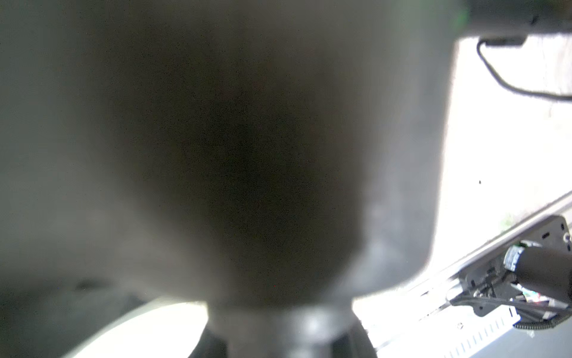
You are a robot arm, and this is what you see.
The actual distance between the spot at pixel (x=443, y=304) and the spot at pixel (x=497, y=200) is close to 0.176 metres.
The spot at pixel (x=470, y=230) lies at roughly 0.308 metres from the camera.
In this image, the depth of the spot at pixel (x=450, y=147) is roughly 0.299 metres.
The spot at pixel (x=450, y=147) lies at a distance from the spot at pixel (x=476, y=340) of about 0.278 metres.
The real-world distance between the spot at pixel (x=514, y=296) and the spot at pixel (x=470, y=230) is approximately 0.116 metres.
